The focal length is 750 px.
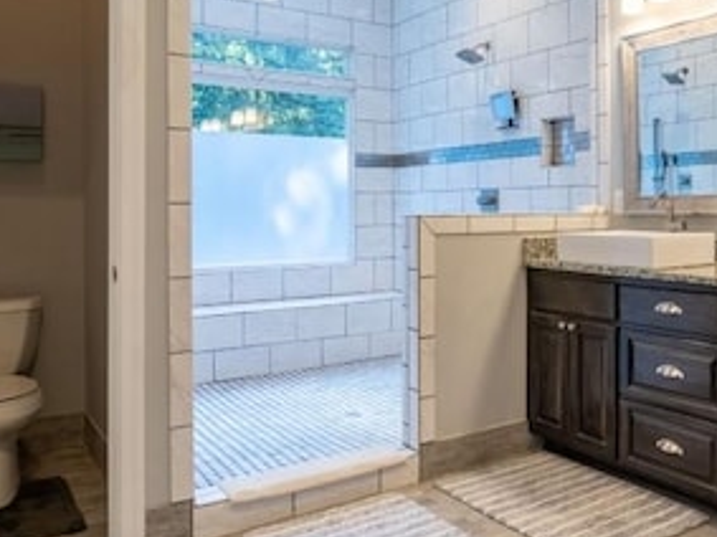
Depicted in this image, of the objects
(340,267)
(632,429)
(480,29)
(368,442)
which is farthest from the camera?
(340,267)

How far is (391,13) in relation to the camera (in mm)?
5604

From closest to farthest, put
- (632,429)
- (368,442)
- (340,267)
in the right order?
(632,429), (368,442), (340,267)

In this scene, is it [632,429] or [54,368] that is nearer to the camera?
[632,429]

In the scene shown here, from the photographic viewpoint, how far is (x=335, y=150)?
18.8 ft

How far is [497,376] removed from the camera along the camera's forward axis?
10.8 feet

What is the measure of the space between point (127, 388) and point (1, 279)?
1458 millimetres

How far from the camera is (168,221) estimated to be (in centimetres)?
264

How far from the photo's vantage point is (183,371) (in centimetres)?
270

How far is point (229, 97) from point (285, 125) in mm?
424

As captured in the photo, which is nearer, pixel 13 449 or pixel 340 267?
pixel 13 449

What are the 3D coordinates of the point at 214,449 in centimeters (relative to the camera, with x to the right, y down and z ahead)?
(-59, 78, 362)

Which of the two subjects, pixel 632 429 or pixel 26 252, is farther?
pixel 26 252

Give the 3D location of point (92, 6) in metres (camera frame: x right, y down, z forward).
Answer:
(-1.14, -1.18, 3.59)

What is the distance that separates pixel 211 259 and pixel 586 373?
3163mm

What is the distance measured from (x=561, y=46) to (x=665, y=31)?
796 mm

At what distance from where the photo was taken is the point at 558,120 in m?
3.90

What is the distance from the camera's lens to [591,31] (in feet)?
11.7

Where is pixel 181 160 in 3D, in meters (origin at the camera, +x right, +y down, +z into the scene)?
(-0.55, -0.36, 2.63)

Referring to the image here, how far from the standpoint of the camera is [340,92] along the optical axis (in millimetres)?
5589

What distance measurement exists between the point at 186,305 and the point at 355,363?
9.33 feet

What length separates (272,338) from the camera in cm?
515

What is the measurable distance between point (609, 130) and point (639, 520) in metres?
1.82
